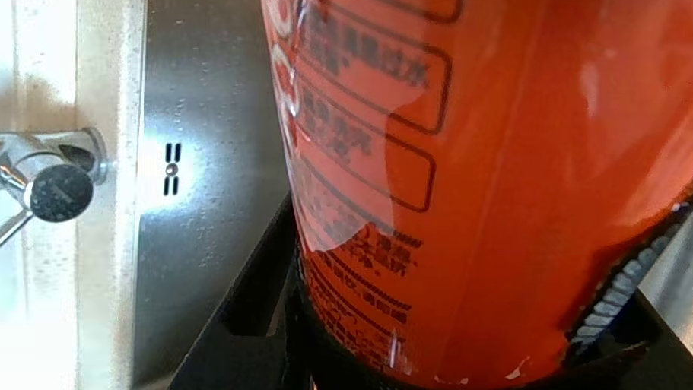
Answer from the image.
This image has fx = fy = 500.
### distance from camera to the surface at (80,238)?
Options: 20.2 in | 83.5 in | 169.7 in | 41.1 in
20.2 in

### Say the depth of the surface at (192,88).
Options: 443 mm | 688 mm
443 mm

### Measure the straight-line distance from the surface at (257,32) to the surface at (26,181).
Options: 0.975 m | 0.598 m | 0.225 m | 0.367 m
0.225 m

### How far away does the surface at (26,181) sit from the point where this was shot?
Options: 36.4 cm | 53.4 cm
36.4 cm

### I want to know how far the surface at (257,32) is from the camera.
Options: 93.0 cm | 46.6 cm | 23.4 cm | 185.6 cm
46.6 cm

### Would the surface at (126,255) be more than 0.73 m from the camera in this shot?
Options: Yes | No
No

